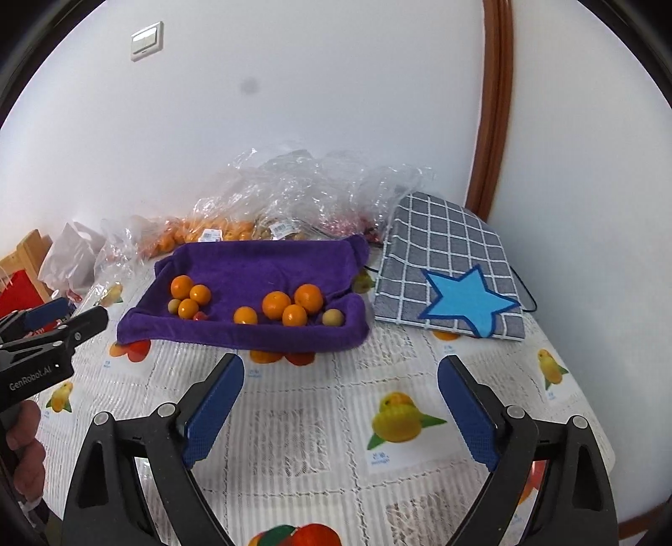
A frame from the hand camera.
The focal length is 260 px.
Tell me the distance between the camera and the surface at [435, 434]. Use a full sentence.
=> From the look of it, the surface at [435, 434] is 22.0 centimeters from the camera.
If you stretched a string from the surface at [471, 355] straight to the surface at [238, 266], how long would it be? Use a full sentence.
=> Measured in 3D, the distance from the surface at [471, 355] to the surface at [238, 266] is 40.4 centimeters.
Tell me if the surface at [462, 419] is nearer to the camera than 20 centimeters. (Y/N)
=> Y
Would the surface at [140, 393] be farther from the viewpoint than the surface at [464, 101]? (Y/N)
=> N
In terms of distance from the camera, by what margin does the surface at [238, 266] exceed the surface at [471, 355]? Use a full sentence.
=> The difference in camera distance, the surface at [238, 266] minus the surface at [471, 355], is 14.4 centimeters.
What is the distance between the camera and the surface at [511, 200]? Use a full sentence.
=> The depth of the surface at [511, 200] is 49.1 centimeters.
